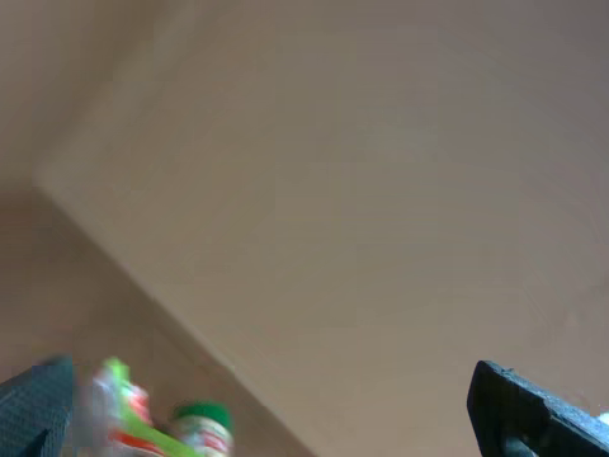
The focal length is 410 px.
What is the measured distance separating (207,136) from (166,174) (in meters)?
0.083

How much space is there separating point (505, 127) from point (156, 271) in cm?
51.7

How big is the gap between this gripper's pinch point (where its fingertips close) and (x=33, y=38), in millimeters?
434

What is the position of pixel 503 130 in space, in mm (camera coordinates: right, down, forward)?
(242, -121, 523)

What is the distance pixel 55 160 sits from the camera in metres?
0.569

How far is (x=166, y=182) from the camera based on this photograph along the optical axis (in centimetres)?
58.3

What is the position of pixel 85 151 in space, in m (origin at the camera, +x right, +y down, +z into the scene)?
(-0.325, -0.114, 0.584)

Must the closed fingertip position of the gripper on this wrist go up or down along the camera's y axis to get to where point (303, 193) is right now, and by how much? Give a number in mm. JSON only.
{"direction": "up", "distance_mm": 82}

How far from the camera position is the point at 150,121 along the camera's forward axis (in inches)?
22.30

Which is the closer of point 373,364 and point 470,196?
point 470,196

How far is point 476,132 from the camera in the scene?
52.7 centimetres

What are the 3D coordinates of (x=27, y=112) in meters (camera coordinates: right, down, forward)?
(-0.320, -0.134, 0.446)

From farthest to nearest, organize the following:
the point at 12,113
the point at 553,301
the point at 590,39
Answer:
1. the point at 553,301
2. the point at 590,39
3. the point at 12,113

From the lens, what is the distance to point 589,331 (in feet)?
1.862

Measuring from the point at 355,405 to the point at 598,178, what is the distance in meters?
0.442

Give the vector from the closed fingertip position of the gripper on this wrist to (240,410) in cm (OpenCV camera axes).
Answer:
(-8.5, 22.8, 49.3)

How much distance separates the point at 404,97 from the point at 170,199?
348 millimetres

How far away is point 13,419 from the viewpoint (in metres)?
0.070

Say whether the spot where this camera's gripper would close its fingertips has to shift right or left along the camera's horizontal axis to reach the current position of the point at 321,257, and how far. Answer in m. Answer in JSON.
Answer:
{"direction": "right", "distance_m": 0.031}

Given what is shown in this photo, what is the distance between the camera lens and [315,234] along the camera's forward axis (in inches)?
22.68

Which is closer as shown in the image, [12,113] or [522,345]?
[12,113]

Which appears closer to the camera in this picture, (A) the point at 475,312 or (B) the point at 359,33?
(B) the point at 359,33

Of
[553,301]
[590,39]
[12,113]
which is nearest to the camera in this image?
[12,113]

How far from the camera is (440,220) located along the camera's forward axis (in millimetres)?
555

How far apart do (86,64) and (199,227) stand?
0.835 ft

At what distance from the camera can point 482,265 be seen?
562 millimetres

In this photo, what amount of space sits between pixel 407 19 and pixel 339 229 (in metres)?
0.273
